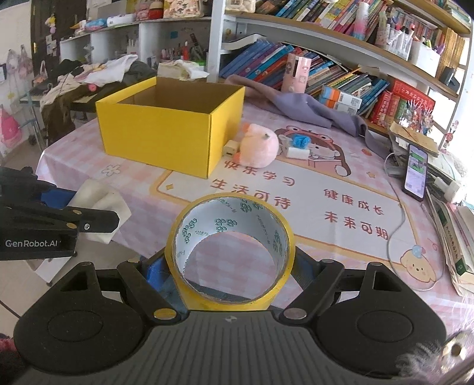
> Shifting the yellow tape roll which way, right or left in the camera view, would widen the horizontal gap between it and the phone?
Left.
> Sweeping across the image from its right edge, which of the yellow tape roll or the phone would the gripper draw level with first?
The phone.
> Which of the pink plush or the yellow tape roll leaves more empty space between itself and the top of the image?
The yellow tape roll.
